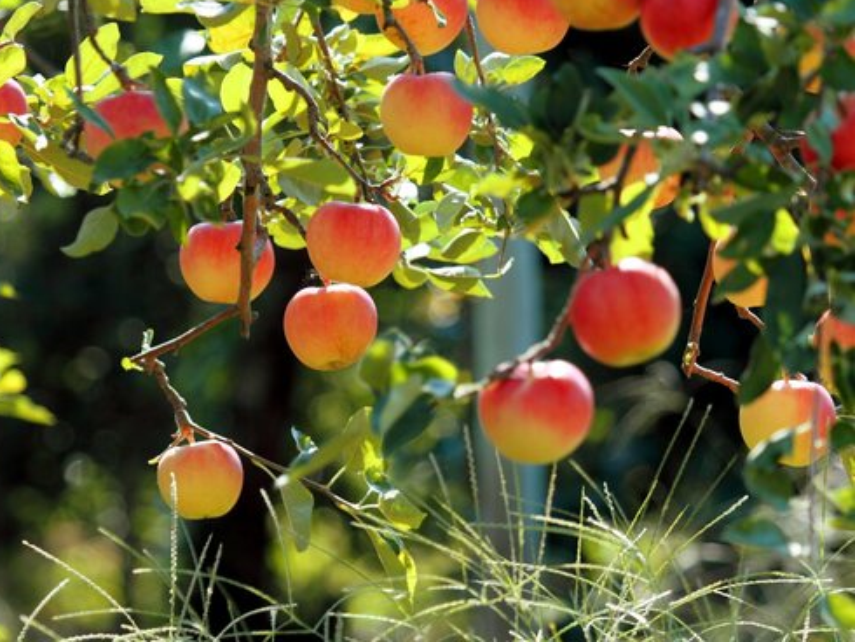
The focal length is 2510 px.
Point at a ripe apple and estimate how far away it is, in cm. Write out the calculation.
Location: (538, 412)
Opposite edges: (482, 428), (592, 395)
Apparent size = √((592 - 482)² + (428 - 395)²) = 115 px
Actual size ≈ 7.9 cm
Depth = focal length · actual size / apparent size = 2510 · 7.9 / 115 = 172.4 cm
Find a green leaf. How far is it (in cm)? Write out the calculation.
Location: (299, 512)
Opposite edges: (294, 480), (304, 550)
Apparent size = √((304 - 294)² + (550 - 480)²) = 71 px
Actual size ≈ 6.0 cm
Depth = focal length · actual size / apparent size = 2510 · 6.0 / 71 = 212.1 cm
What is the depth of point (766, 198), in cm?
161.9
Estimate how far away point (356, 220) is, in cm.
206.8
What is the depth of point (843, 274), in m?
1.628
